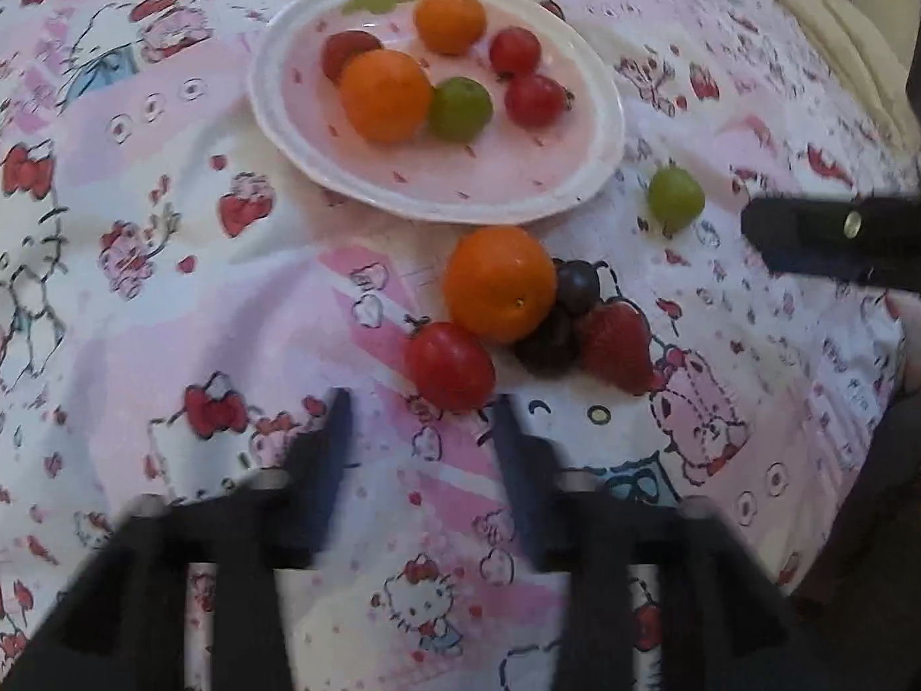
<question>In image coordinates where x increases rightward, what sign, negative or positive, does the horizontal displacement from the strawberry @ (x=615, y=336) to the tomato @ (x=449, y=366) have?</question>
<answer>negative</answer>
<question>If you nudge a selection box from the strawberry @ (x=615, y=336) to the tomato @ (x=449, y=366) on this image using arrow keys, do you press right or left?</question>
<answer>left</answer>
